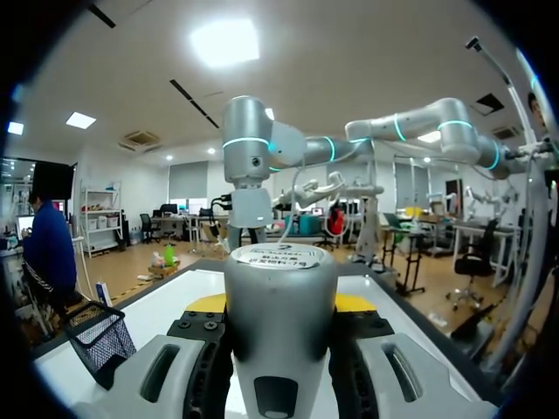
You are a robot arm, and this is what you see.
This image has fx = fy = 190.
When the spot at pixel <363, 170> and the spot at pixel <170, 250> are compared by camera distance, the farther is the spot at pixel <363, 170>.
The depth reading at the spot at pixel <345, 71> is 1.66 m.
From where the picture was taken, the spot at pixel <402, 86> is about 1.68 m away.
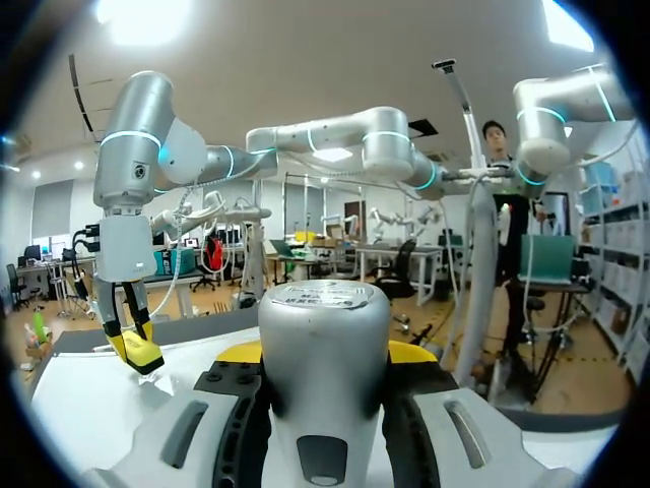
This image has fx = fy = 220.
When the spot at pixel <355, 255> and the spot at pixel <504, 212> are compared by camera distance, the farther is the spot at pixel <355, 255>.
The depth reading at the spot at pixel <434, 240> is 4.54 m.
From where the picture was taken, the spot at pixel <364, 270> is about 3.54 m away.
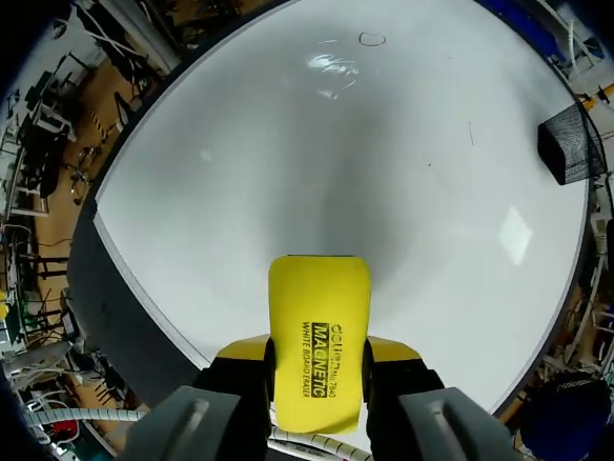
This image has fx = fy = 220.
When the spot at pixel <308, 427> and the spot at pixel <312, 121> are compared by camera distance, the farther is the spot at pixel <312, 121>.
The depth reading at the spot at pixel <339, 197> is 0.17 m.
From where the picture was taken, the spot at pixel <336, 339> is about 0.09 m away.
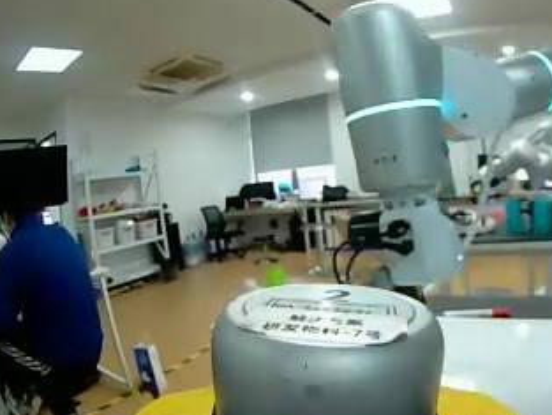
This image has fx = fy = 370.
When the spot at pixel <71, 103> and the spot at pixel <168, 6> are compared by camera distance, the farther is the spot at pixel <71, 103>.
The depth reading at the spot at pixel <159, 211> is 5.01 m.
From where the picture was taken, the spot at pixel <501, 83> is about 0.34 m away.
